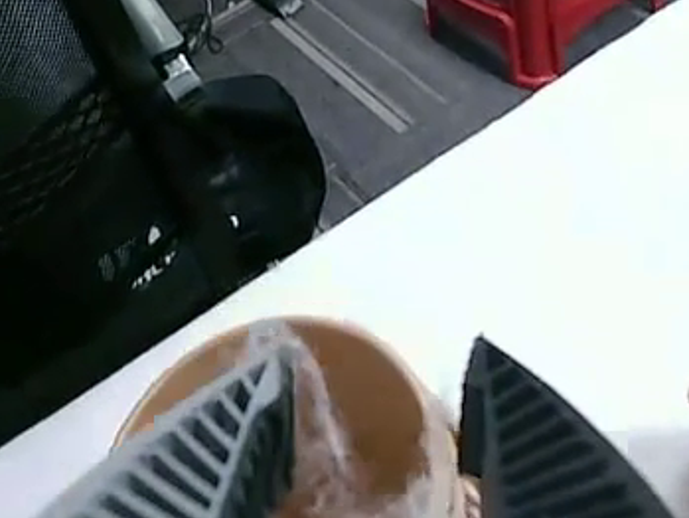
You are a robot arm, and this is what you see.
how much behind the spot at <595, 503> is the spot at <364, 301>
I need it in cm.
roughly 27.9 cm

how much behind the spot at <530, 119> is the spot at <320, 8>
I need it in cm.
roughly 119.9 cm

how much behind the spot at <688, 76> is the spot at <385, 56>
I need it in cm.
roughly 111.4 cm

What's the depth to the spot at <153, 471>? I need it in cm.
roughly 9.9 cm

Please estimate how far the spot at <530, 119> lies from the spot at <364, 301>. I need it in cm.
roughly 11.3 cm

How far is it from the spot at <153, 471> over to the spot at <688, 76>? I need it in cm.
roughly 36.1 cm

